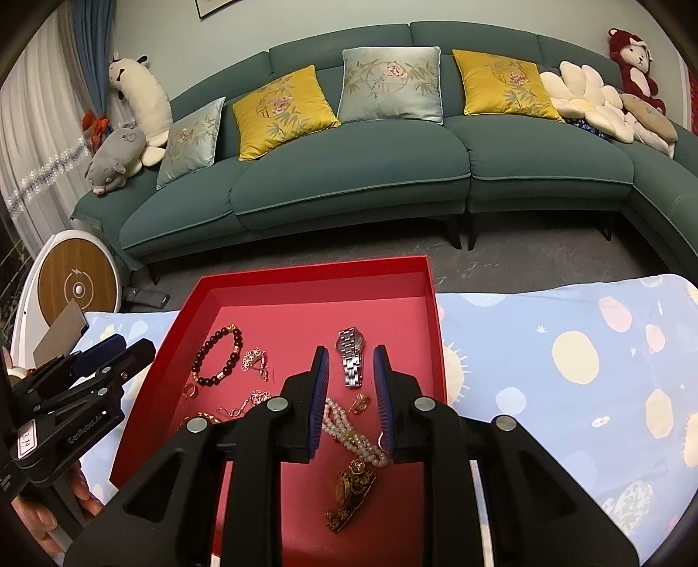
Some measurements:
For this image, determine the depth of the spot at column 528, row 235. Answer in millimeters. 836 millimeters
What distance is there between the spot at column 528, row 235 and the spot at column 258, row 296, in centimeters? 96.9 centimeters
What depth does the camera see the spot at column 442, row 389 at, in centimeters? 13.7 centimeters
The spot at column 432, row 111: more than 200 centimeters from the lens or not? no
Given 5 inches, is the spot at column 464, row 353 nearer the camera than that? no
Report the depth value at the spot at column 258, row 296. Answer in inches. 10.8 inches
